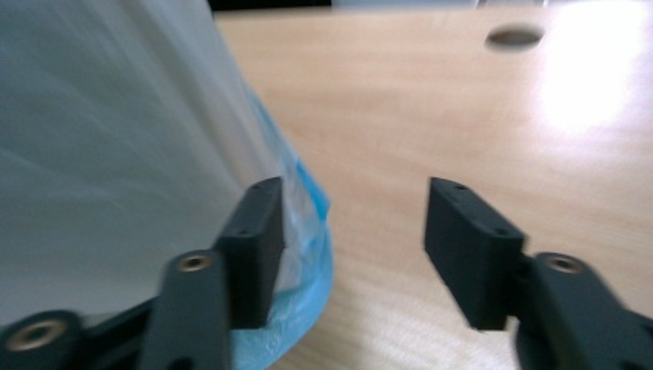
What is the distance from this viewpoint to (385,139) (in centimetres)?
26.9

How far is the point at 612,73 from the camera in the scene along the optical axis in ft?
0.864

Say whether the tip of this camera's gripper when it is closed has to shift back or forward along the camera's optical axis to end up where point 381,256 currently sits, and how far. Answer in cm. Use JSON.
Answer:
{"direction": "forward", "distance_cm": 8.5}

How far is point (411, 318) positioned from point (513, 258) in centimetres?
11.1

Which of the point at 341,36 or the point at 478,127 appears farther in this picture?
the point at 341,36

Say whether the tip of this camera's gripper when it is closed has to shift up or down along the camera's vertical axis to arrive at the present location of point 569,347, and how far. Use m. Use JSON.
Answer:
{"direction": "down", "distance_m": 0.020}

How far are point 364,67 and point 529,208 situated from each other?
0.228 metres

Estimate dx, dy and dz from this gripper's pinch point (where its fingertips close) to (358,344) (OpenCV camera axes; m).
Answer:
(0.007, 0.074, 0.055)

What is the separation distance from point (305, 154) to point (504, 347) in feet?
0.616

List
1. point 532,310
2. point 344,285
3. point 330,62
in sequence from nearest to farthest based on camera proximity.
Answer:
1. point 532,310
2. point 344,285
3. point 330,62

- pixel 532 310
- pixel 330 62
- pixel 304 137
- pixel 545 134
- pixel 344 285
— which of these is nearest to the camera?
pixel 532 310

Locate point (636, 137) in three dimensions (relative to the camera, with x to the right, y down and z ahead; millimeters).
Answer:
(200, -30, 214)

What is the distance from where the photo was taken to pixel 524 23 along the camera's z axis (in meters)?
0.346

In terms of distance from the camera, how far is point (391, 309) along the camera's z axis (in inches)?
6.88

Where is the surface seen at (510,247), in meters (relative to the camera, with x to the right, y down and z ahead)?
(0.039, 0.013, 0.070)

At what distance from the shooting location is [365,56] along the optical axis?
0.374 meters

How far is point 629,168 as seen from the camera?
0.199 meters

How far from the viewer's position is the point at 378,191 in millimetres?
232

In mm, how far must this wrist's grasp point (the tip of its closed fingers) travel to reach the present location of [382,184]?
128

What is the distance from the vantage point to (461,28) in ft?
1.212

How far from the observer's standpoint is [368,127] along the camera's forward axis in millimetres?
284

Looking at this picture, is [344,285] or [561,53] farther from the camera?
[561,53]

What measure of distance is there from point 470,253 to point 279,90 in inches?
12.64

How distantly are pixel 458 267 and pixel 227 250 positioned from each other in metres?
0.056

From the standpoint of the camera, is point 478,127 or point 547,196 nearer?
point 547,196

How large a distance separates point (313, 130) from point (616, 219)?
0.710ft

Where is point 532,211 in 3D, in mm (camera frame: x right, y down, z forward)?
(120, 16, 194)
